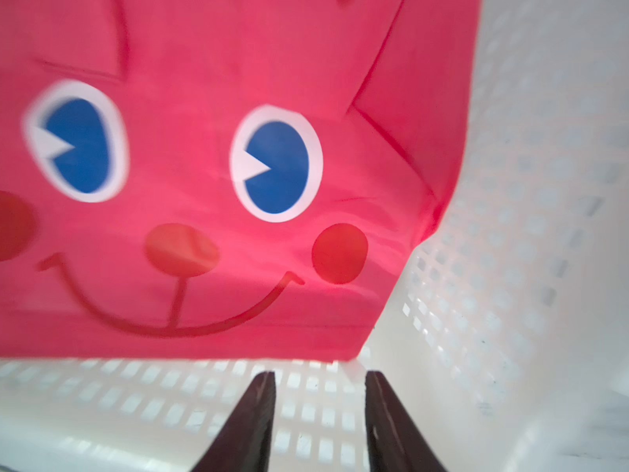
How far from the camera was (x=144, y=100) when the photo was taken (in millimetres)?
130

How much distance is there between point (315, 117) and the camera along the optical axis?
0.447 feet

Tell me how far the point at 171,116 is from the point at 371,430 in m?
0.154

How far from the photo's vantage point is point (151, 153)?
138 mm

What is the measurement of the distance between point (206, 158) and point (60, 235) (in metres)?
0.090

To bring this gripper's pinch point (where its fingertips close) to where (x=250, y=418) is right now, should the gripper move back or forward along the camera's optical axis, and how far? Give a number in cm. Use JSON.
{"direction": "back", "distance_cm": 2.4}

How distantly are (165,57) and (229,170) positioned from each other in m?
0.053

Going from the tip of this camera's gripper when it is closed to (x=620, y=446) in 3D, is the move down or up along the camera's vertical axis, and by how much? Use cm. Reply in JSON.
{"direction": "down", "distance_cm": 11.4}

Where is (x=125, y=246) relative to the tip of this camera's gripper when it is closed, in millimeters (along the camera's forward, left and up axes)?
(60, 112, 45)

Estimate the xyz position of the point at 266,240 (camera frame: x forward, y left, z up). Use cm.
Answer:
(16.8, 3.0, -0.2)

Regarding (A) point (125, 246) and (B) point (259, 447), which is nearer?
(B) point (259, 447)

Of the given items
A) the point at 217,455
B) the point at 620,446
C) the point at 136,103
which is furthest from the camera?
the point at 620,446

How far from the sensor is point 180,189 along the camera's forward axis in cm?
14.7

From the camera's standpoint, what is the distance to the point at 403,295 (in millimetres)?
193

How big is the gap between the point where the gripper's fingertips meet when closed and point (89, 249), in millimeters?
149

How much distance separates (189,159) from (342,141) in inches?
3.23

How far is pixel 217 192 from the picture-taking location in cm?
15.1

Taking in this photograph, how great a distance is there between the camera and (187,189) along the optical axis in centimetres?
14.8

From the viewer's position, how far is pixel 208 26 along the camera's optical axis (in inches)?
4.67

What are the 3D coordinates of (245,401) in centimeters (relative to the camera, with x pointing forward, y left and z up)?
(7.7, 2.0, -4.5)

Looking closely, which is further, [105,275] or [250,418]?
[105,275]

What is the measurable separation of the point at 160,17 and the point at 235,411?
0.148 metres

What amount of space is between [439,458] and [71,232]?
27.8 centimetres

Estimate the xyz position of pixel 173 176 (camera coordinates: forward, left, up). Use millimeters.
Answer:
(144, 75, 30)

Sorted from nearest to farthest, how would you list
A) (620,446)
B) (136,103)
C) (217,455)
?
(217,455) < (136,103) < (620,446)

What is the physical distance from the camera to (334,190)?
15.6cm
